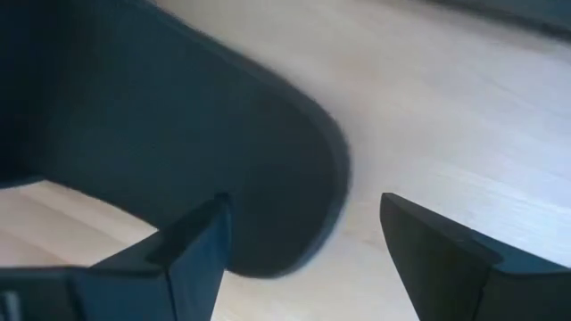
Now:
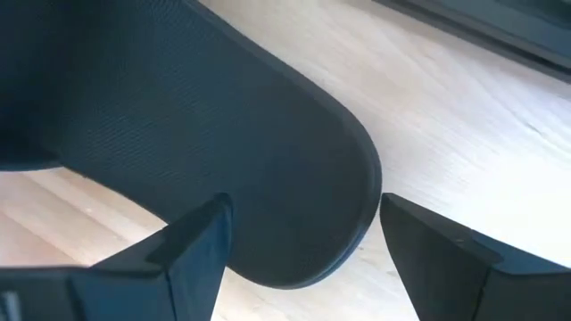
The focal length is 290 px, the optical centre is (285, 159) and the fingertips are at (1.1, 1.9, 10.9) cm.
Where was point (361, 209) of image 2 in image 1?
[333, 193]
